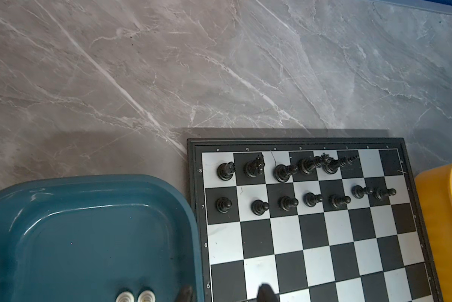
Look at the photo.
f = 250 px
The photo shows the tiny glossy white pawn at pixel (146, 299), relative to the board at pixel (344, 263), on the left.
The dark blue plastic tray at pixel (61, 241) lies, in relation to the board at pixel (344, 263), on the left side of it in the image.
Looking at the image, the tiny glossy white pawn is positioned relative to the dark blue plastic tray at pixel (61, 241) in this vertical direction: down.
